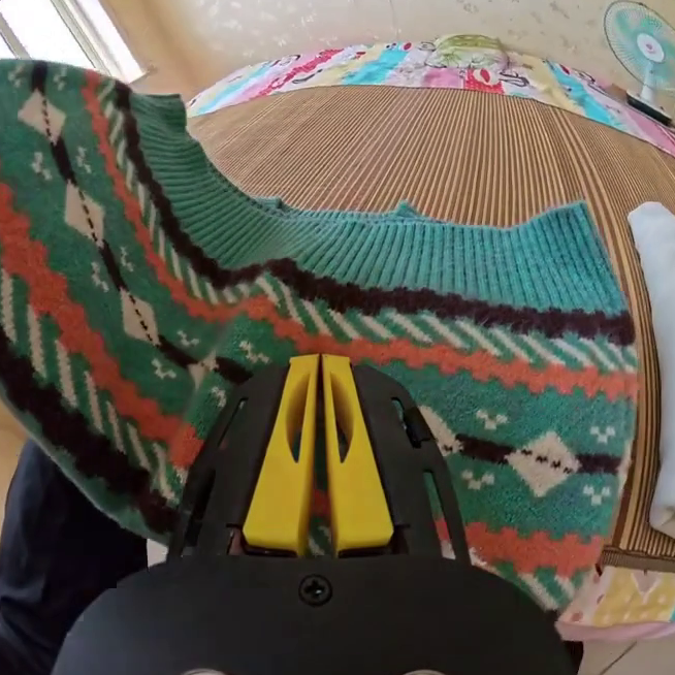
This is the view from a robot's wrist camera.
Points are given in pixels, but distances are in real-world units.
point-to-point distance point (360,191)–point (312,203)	6.4 centimeters
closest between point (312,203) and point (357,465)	Point (357,465)
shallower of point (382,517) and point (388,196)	Point (382,517)
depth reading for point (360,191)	35.2 centimeters
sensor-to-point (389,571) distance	4.3 centimeters
